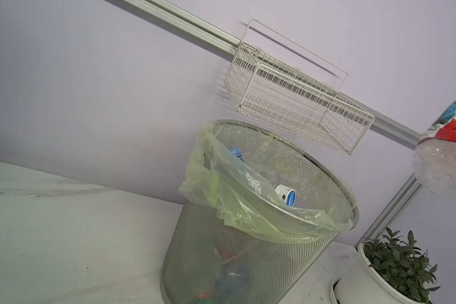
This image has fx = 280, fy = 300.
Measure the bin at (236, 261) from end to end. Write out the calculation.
Actual size ≈ 35.8 cm
Edge pixels: (163, 297), (303, 151)
Size in the image = √((303 − 163)² + (297 − 151)²) = 202 px
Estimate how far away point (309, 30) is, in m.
0.59
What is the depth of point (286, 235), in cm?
32.7
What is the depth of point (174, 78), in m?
0.58
